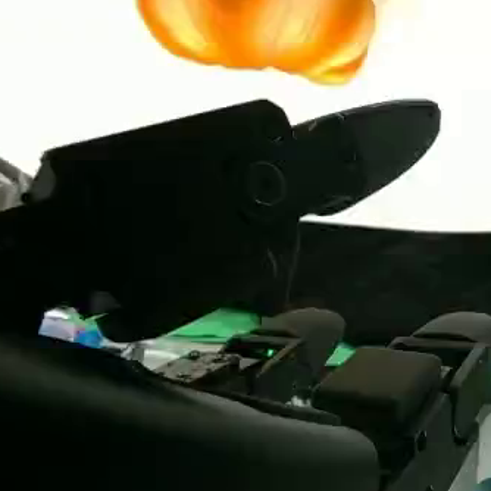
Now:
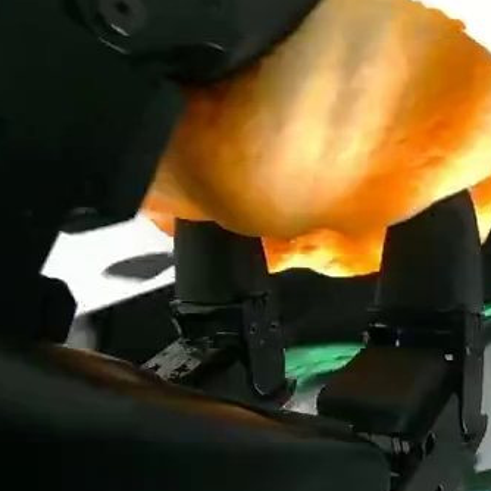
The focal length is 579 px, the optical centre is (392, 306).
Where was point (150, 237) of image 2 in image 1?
hidden
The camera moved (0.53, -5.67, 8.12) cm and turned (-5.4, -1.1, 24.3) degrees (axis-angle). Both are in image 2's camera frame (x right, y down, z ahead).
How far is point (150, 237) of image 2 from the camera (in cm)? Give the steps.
In image 1: hidden, so can't triangulate
Estimated depth ≈ 40.4 cm
